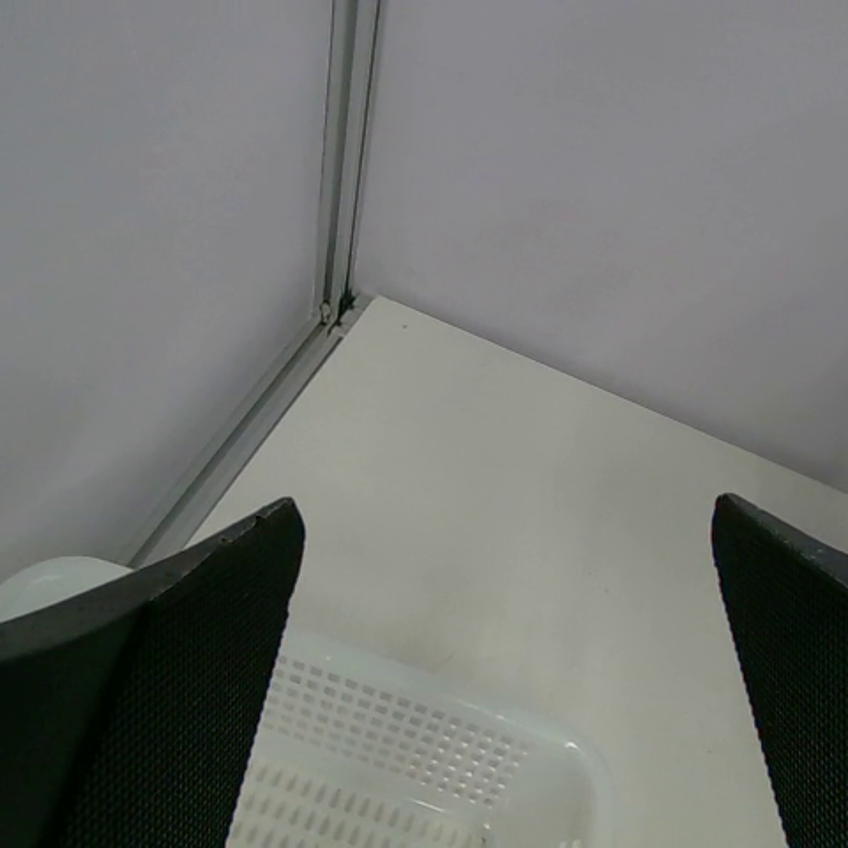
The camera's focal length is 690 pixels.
Identify whether the basket at pixel <375, 755> is left or right of the gripper in the image.
Answer:
Confirmed: left.
Camera-to-basket at pixel <375, 755> range, in cm?
Answer:
I'd estimate 43.1 cm.
